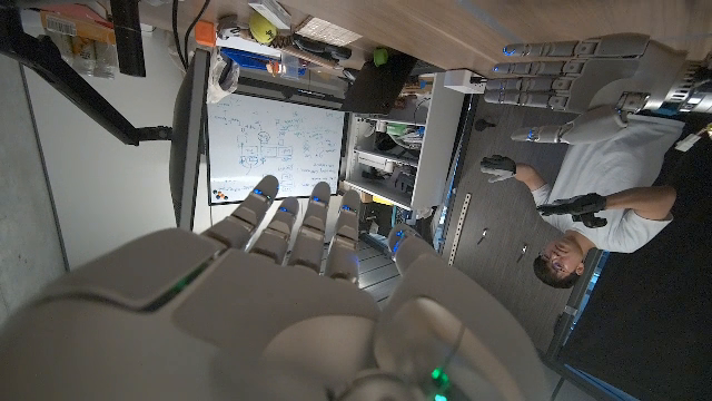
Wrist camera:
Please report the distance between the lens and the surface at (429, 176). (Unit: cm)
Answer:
Approximately 206.0 cm.
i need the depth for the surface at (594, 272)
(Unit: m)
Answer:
Approximately 1.589 m.
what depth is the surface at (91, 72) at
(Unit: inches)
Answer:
Approximately 40.7 in.
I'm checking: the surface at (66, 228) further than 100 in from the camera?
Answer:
No.
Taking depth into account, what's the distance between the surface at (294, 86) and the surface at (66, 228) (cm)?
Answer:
Approximately 179.4 cm.
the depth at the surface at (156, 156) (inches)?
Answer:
Approximately 72.0 in.
